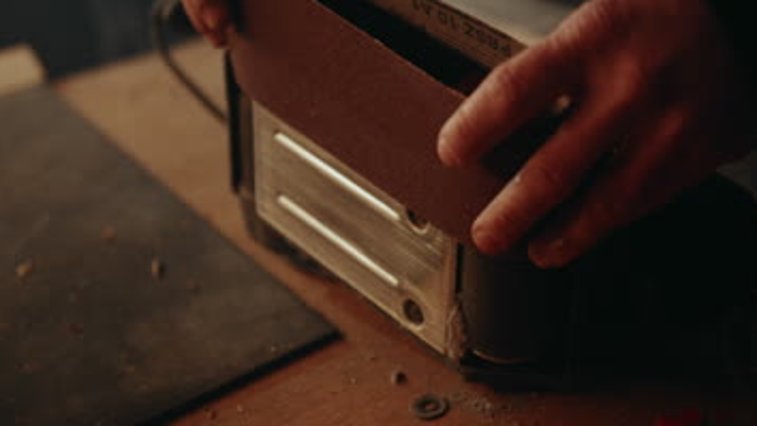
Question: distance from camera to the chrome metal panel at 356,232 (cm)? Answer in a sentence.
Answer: Measured from the camera, the chrome metal panel at 356,232 is 62.3 cm away.

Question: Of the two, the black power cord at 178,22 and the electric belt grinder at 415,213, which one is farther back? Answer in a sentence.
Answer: Comparing the electric belt grinder at 415,213 and the black power cord at 178,22, the more distant object is the black power cord.

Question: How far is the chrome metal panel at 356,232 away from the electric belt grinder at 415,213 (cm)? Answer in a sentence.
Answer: distance from the chrome metal panel at 356,232 to the electric belt grinder at 415,213 is roughly 5.9 cm

